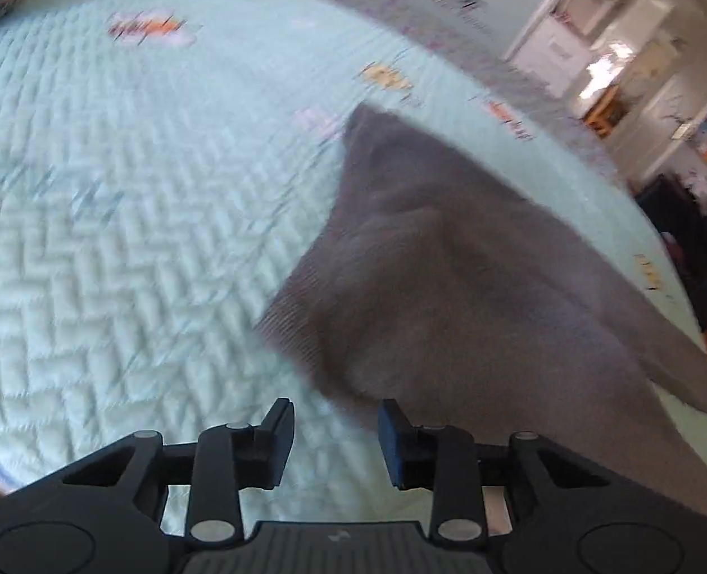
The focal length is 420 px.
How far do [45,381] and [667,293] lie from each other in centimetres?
90.4

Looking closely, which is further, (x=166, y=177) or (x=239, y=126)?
(x=239, y=126)

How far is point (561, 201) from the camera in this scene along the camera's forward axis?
60.4cm

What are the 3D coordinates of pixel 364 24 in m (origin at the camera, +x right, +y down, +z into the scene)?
(0.027, -0.552, 0.760)

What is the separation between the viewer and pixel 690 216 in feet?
4.69

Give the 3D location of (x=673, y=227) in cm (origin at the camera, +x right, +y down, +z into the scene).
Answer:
(144.6, -29.0, 148.5)

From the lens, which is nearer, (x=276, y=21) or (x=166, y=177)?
(x=166, y=177)

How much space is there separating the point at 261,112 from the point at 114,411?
29.5 centimetres

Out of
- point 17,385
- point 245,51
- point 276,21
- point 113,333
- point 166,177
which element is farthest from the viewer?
point 276,21

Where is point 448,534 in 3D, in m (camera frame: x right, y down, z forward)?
(0.016, 0.041, 0.060)

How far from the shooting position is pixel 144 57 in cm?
33.8

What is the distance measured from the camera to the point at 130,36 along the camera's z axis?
0.35 m

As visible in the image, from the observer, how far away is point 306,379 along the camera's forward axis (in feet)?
0.70

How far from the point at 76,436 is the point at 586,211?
2.500ft

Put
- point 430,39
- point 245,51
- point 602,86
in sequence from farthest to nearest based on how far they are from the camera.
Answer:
point 602,86 → point 430,39 → point 245,51

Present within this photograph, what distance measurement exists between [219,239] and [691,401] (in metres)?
0.61

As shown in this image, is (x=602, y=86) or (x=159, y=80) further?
(x=602, y=86)

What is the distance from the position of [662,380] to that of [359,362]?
1.389 ft

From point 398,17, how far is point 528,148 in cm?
61.8

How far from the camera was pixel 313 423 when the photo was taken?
0.20 meters

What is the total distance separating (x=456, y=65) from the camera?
0.88 metres

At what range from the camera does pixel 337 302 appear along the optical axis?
9.40 inches

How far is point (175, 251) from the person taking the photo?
0.23m
